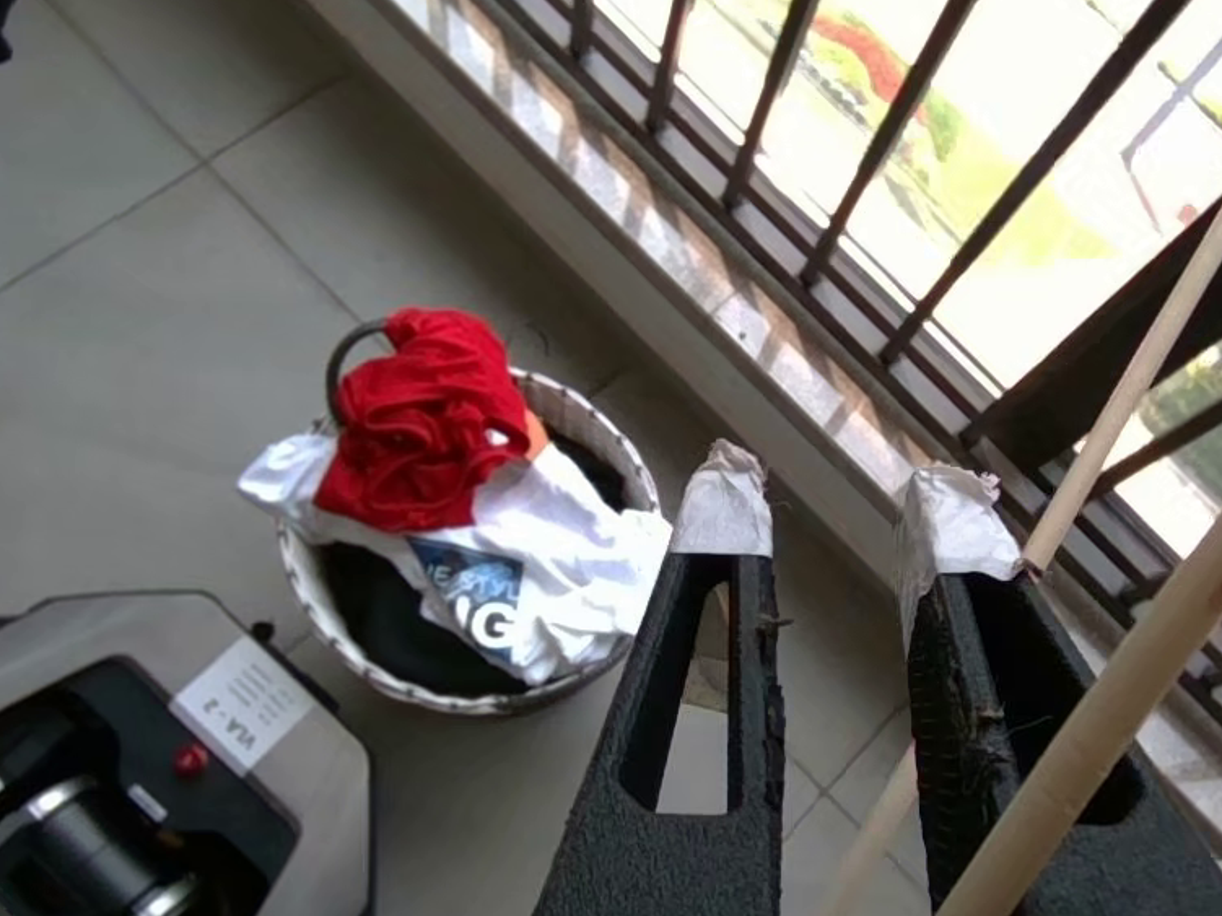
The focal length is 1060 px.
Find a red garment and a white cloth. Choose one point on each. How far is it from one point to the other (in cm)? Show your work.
Red garment: pixel (427, 399), depth ≈ 99.1 cm
White cloth: pixel (536, 578), depth ≈ 103.8 cm
Difference across the image ≈ 19.3 cm
Depth difference = 103.8 - 99.1 = 4.7 cm
Total distance = √(difference across the image² + depth difference²) = √(19.3² + 4.7²) = 19.9 cm
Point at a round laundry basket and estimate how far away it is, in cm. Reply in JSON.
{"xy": [571, 420], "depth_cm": 113.1}
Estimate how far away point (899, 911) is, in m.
1.348
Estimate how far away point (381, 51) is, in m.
1.388
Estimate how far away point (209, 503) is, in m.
1.338
